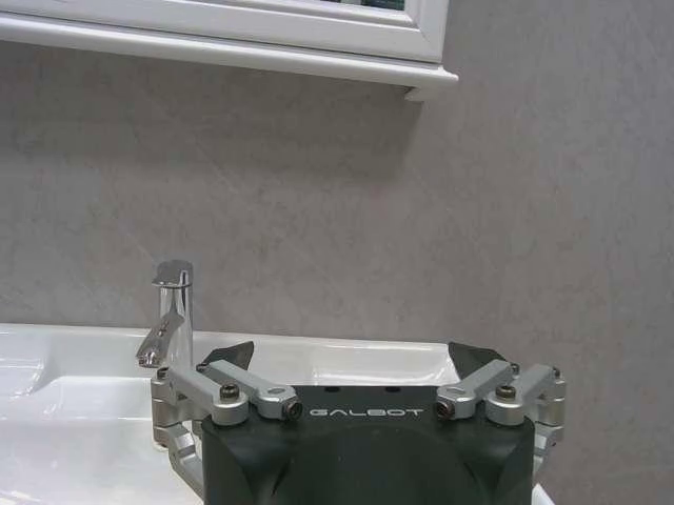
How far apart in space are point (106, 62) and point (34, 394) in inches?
17.85

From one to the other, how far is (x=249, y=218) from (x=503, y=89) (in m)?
0.41

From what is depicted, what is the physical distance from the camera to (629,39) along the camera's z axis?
0.60 metres

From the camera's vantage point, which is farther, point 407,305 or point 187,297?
point 407,305

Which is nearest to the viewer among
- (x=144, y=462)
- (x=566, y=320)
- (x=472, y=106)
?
(x=144, y=462)

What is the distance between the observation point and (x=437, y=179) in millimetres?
609

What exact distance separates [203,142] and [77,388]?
1.265 ft

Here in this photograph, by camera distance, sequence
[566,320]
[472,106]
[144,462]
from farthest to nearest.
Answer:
[566,320], [472,106], [144,462]

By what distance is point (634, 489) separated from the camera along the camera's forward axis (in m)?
0.79

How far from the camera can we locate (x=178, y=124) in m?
0.56

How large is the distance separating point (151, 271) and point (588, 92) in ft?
2.30

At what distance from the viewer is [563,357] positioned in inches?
27.73

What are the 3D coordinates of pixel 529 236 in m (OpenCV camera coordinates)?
(0.312, -0.030, 0.645)

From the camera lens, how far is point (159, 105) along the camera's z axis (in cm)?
54.9

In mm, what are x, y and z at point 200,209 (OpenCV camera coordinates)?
(-186, -64, 583)

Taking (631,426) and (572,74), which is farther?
(631,426)

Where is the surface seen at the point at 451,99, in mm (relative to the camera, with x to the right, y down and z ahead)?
(172, -224, 587)

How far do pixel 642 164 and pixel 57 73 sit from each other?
865 millimetres

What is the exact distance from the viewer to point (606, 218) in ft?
2.15

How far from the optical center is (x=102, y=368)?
1.936 feet

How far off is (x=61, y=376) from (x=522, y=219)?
2.375ft

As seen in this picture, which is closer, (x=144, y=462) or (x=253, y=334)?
(x=144, y=462)

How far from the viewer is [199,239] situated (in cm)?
59.1
